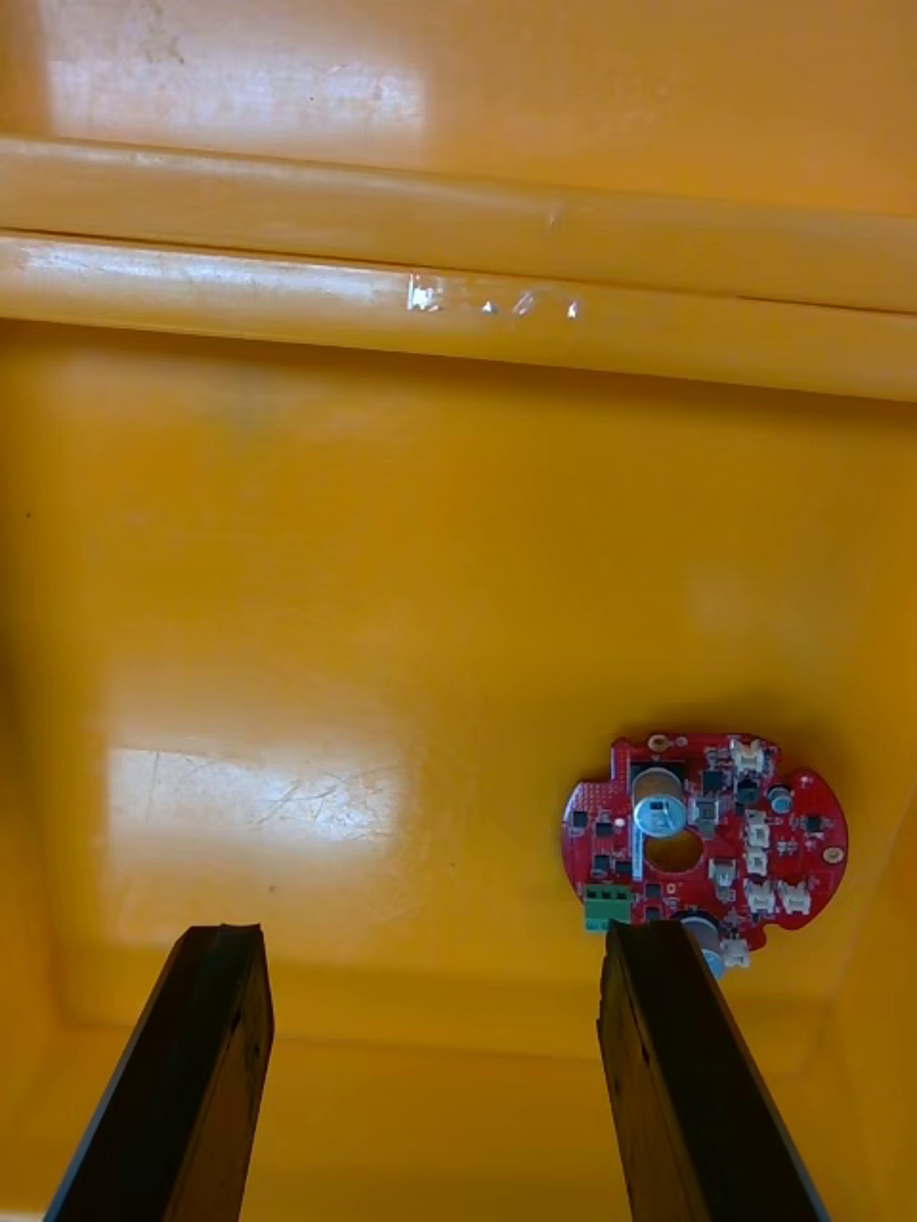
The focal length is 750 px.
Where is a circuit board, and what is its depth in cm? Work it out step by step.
Pixel: (705, 854)
Edges: (570, 797), (835, 891)
Size in the image = sqrt((835 - 570)**2 + (891 - 797)**2) = 281 px
True size ~ 9.2 cm
Depth = focal length * true size / size in the image = 750 * 9.2 / 281 = 24.6 cm
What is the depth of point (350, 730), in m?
0.245
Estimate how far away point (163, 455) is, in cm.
21.3
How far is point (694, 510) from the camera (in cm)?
21.6
